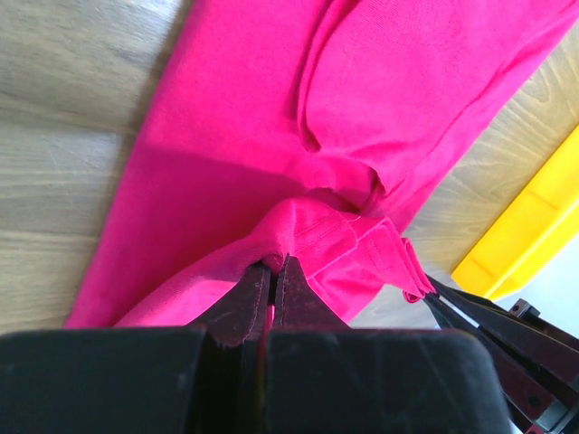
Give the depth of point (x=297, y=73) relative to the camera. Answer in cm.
16.5 centimetres
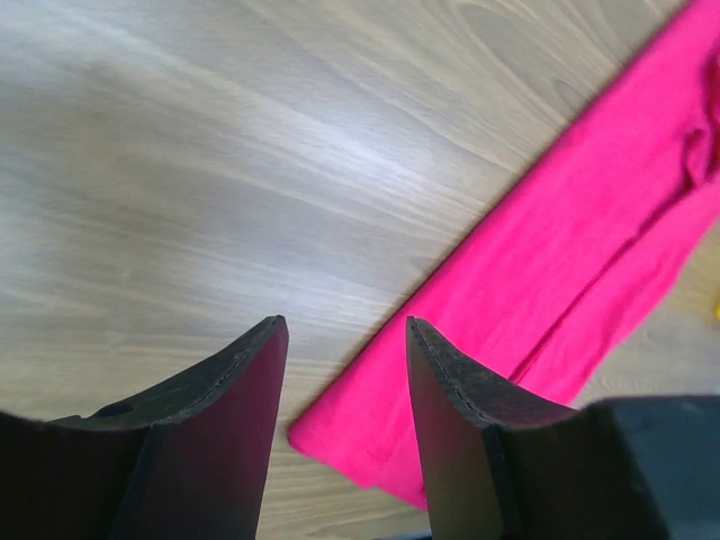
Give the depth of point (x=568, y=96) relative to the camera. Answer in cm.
31.1 centimetres
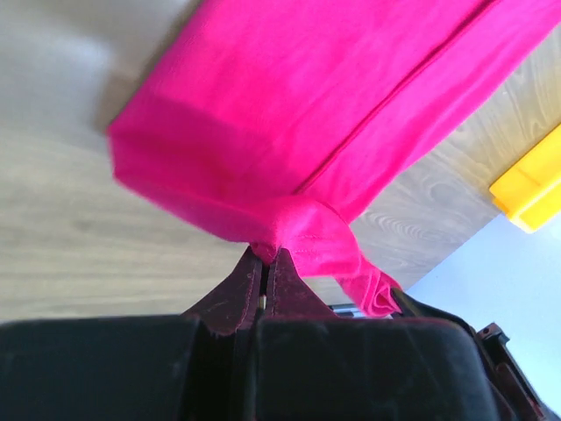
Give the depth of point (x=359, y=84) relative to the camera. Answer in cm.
24.1 centimetres
